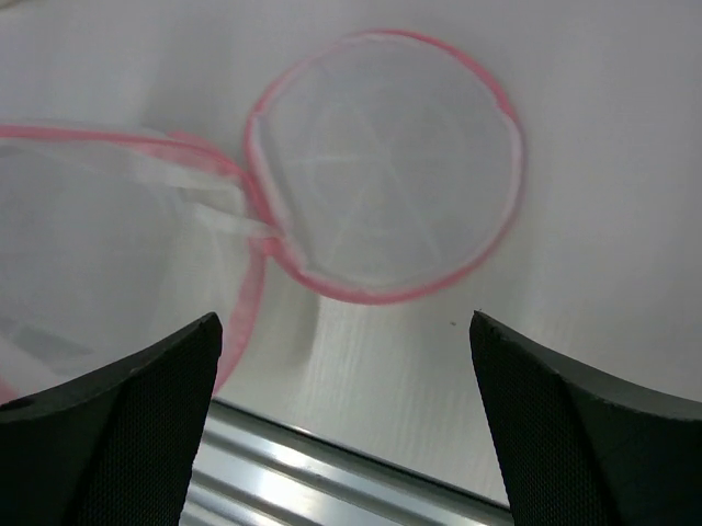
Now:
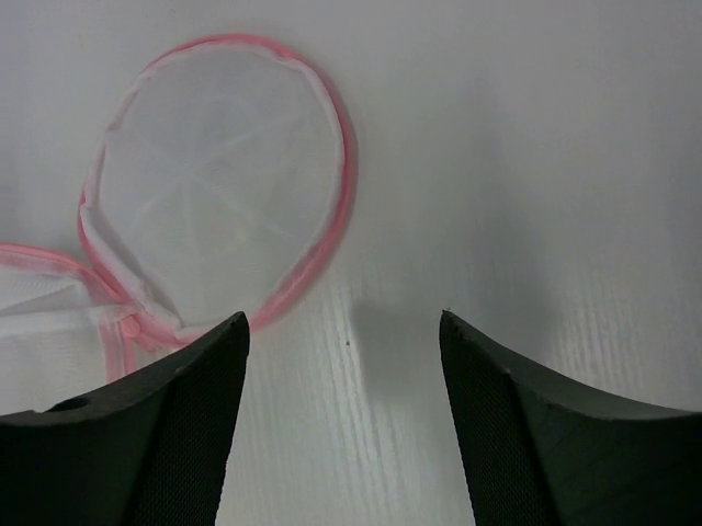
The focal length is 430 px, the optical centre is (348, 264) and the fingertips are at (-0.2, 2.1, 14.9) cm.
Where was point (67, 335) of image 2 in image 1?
[221, 234]
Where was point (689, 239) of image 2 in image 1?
out of view
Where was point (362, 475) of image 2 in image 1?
[423, 435]
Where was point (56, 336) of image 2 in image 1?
[214, 231]
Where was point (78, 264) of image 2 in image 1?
[238, 167]
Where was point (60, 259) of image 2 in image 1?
[228, 160]
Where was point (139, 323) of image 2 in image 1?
[277, 247]
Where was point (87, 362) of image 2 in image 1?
[233, 262]
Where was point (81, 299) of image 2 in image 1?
[238, 208]
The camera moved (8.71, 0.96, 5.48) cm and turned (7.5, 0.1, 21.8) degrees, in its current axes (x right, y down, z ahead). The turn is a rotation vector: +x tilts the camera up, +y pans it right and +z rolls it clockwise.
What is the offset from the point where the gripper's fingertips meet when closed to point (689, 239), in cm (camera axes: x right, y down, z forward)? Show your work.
Same point in image 1: out of view, so can't triangulate
Depth ≈ 15.4 cm
Right of the camera ≈ 12.4 cm
Down from the camera ≈ -0.9 cm
From the fingertips = (right, down, depth) - fingertips = (12.4, -0.9, 15.4) - (-0.2, 2.1, 14.9) = (12.6, -3.0, 0.5) cm
Would the fingertips close on that exact spot? no
